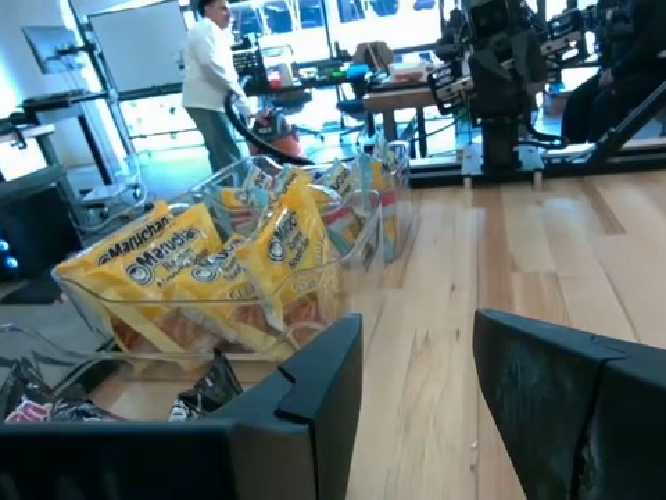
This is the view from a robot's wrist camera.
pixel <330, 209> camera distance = 53.4 centimeters
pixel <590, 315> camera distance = 36.2 centimeters
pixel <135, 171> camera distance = 520.7 centimeters
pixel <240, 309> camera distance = 38.3 centimeters
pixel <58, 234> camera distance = 364.6 centimeters
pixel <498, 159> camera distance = 69.9 centimeters
